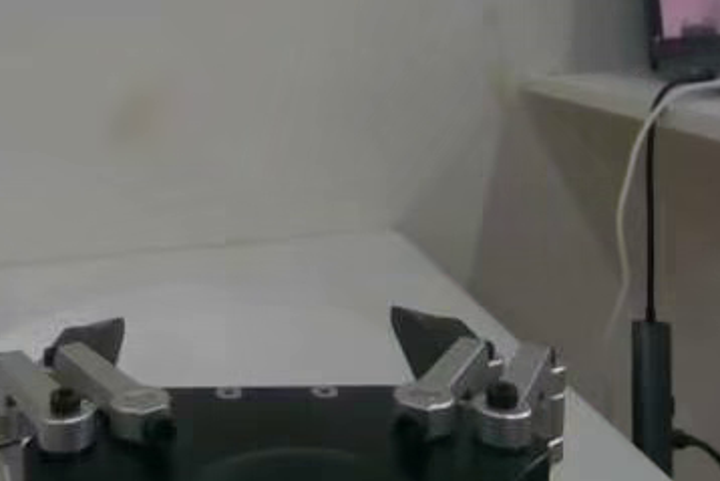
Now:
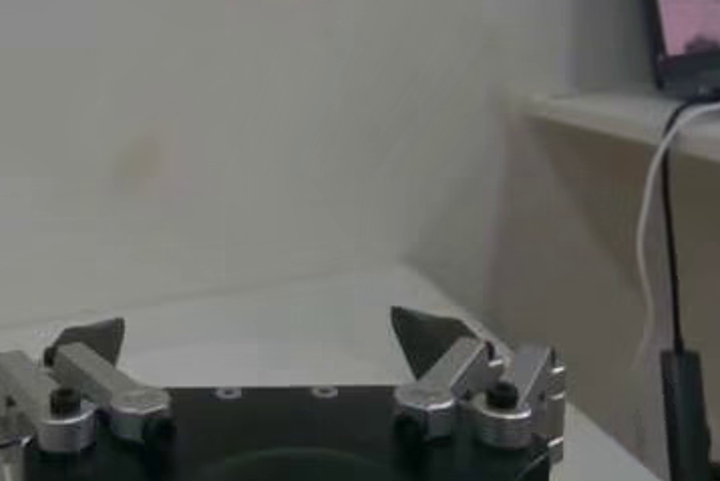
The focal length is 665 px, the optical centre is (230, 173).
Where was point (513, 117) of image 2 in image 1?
[509, 93]
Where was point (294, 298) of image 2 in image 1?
[281, 255]
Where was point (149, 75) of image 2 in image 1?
[151, 26]
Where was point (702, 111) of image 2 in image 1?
[691, 89]
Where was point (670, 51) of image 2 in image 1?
[667, 33]
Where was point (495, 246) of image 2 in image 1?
[482, 219]
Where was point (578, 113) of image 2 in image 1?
[571, 90]
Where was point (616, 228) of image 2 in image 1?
[602, 209]
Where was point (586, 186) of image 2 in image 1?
[575, 165]
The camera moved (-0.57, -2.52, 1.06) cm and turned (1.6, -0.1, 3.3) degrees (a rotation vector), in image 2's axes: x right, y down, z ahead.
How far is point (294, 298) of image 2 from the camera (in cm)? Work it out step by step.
Same point in image 1: (281, 255)
Lens distortion: small
Corrected for the turn = (281, 255) rotated by (-1.6, 0.1, -3.3) degrees = (288, 271)
Shift in y = 271 − 298 = -27 px
Pixels from centre = 271 − 173 = 98 px
Depth = (focal length × move down − pixels from centre × move ahead) ÷ shift = (665 × (-2.52) − 98 × 1.06) ÷ (-27) = (-1675.8 − 103.88) ÷ (-27) = -1779.68 ÷ (-27) = 65.9 cm
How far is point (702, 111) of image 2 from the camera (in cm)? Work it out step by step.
Same point in image 1: (691, 89)
Lens distortion: small
Corrected for the turn = (691, 89) rotated by (-1.6, 0.1, -3.3) degrees = (686, 81)
Shift in y = 81 − 111 = -30 px
Pixels from centre = 81 − 173 = -92 px
Depth = (focal length × move down − pixels from centre × move ahead) ÷ shift = (665 × (-2.52) − (-92) × 1.06) ÷ (-30) = (-1675.8 − (-97.52)) ÷ (-30) = -1578.28 ÷ (-30) = 52.6 cm
